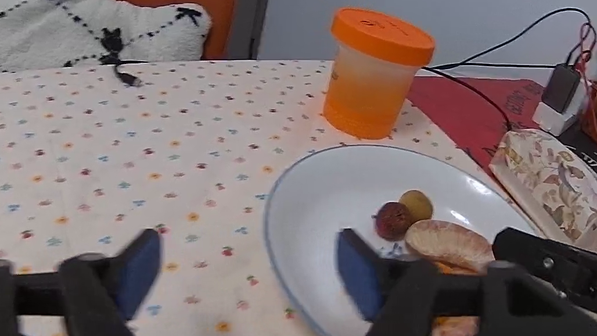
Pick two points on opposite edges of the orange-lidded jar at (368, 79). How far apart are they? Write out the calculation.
Physical size ≈ 12.8 cm
Edge pixels: (350, 135), (389, 15)
Apparent size = √((389 - 350)² + (135 - 15)²) = 126 px
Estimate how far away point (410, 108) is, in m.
0.49
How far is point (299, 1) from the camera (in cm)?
160.9
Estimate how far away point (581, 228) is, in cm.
28.4
